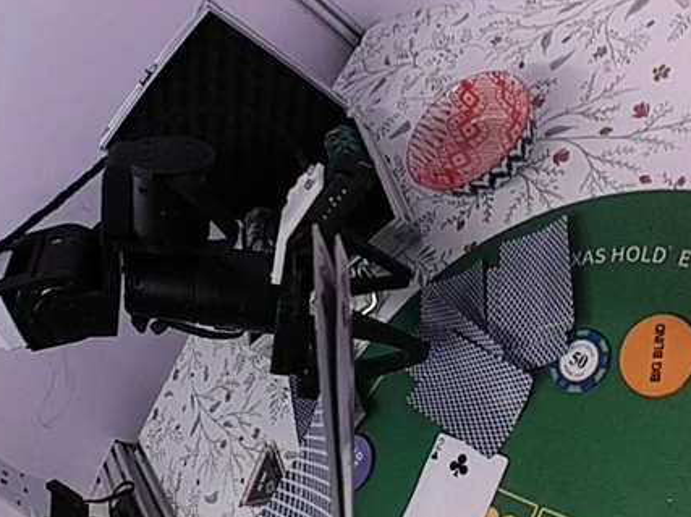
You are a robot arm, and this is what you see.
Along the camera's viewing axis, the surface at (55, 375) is 69.9 centimeters out.
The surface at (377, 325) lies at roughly 33.5 centimeters from the camera.
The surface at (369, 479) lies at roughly 39.1 centimeters from the camera.
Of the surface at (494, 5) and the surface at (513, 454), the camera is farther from the surface at (494, 5).
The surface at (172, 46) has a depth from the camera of 51.4 centimeters.
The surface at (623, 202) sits 34.2 centimeters from the camera.
